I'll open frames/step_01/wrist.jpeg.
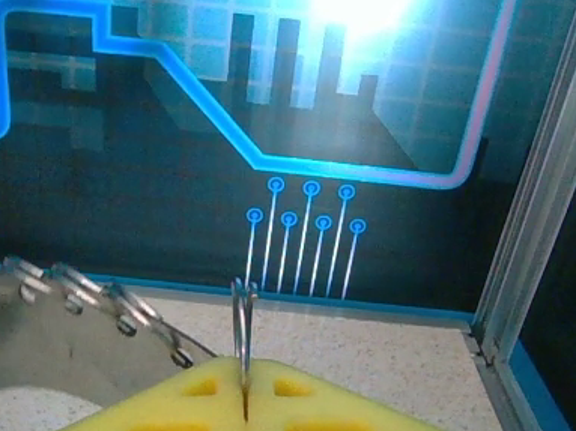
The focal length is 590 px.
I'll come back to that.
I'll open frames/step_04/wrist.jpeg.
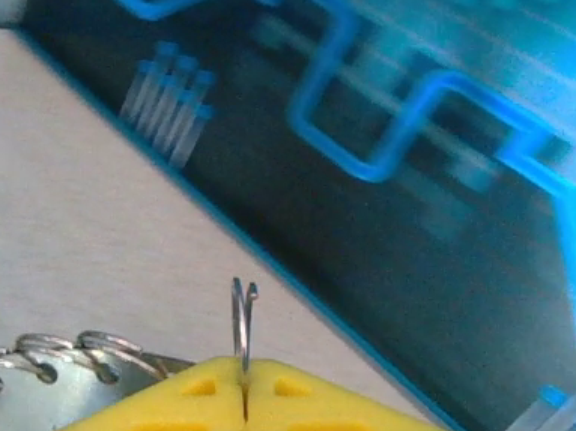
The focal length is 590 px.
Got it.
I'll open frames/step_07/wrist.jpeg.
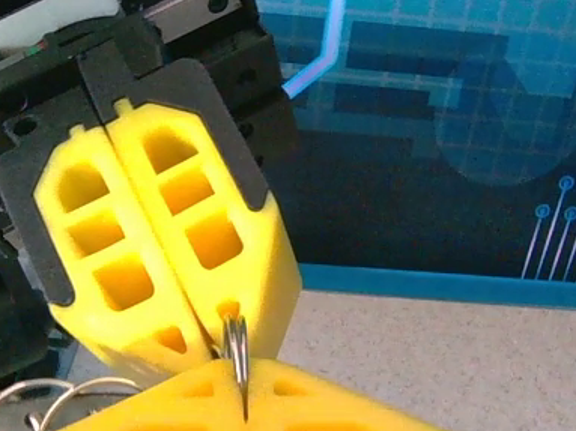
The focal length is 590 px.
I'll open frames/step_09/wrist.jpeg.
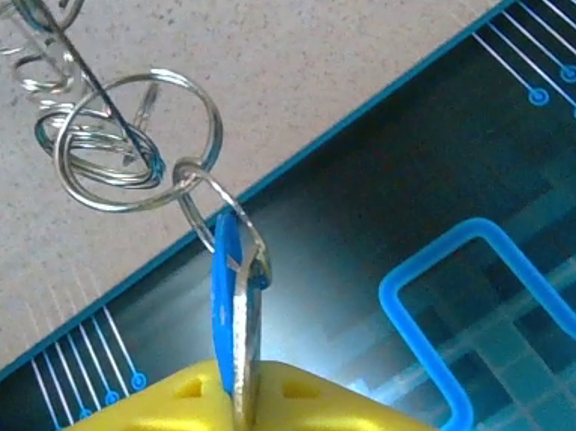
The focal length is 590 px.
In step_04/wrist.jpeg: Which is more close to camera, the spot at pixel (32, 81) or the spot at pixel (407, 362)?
spot at pixel (407, 362)
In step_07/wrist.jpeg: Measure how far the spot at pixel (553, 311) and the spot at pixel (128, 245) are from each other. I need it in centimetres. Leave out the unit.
69.4
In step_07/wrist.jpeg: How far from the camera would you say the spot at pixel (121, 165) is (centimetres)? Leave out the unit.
12.2
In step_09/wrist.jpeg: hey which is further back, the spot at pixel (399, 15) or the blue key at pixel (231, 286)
spot at pixel (399, 15)
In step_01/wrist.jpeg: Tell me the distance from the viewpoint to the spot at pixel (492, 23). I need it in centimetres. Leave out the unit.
53.3
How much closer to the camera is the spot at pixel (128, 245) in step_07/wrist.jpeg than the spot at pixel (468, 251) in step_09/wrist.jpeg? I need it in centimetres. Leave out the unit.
45.4
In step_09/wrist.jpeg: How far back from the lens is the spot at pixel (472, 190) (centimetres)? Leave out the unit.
58.3
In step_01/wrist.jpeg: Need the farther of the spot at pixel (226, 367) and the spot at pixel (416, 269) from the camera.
spot at pixel (416, 269)
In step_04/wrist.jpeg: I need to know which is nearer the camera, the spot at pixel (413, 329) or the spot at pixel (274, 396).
spot at pixel (274, 396)
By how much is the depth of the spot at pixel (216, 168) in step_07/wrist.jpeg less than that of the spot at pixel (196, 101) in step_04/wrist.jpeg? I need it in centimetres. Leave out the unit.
63.0
